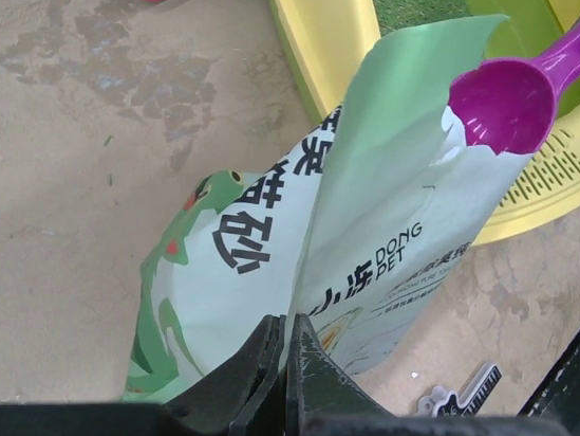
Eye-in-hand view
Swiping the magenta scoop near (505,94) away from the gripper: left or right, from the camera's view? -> right
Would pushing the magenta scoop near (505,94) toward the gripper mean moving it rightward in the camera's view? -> no
